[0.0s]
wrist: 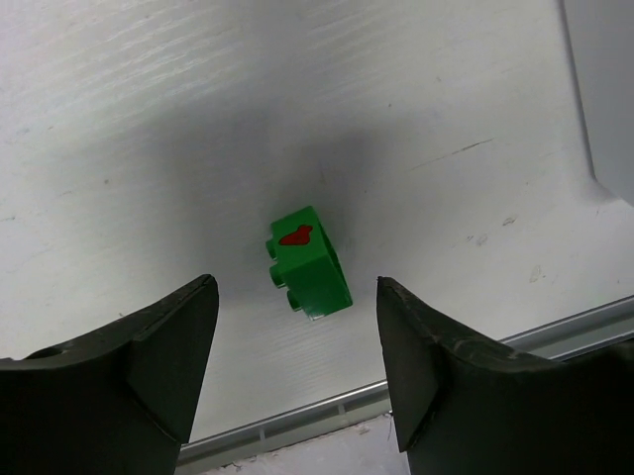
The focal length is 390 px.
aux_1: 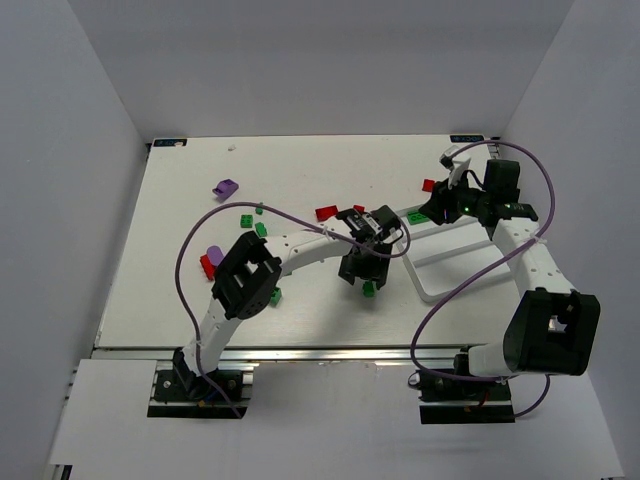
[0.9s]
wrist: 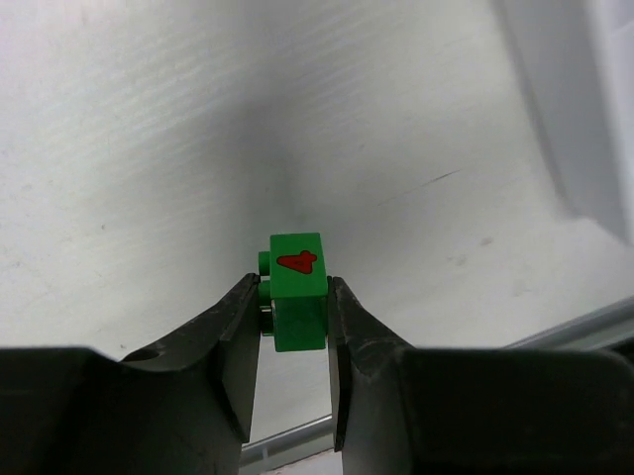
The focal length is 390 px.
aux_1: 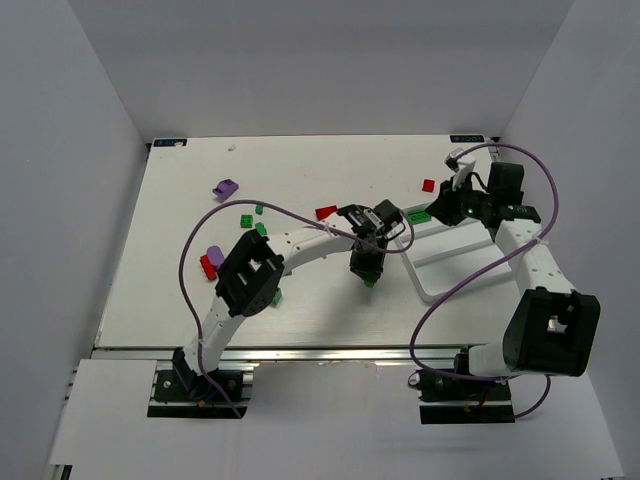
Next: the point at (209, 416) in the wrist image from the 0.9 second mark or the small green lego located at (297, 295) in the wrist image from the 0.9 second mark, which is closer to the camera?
point at (209, 416) in the wrist image from the 0.9 second mark
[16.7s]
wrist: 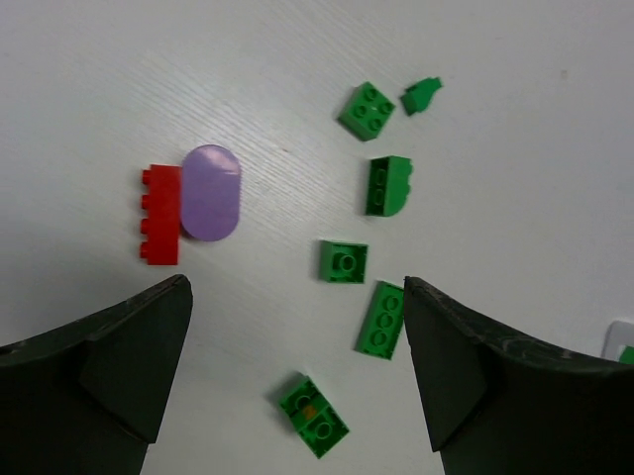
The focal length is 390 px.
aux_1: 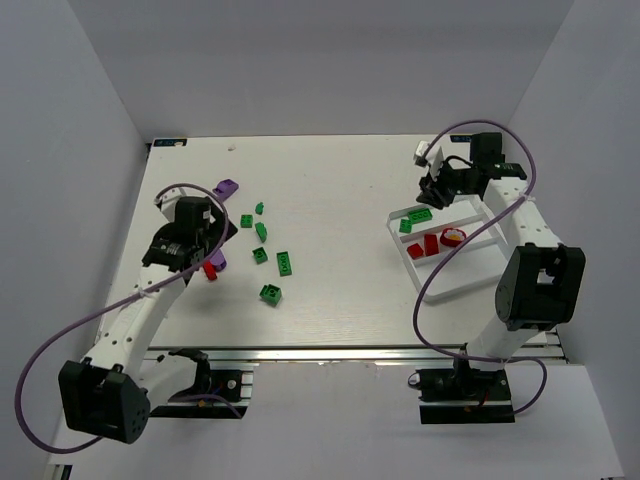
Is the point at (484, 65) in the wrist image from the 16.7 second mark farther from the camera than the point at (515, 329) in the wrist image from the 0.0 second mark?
yes
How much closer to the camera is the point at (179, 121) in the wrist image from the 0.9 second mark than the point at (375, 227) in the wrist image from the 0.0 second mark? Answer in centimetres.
4.4
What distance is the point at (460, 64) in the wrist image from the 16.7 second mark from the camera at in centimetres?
34.6
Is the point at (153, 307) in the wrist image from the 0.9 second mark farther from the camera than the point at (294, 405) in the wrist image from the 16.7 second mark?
no
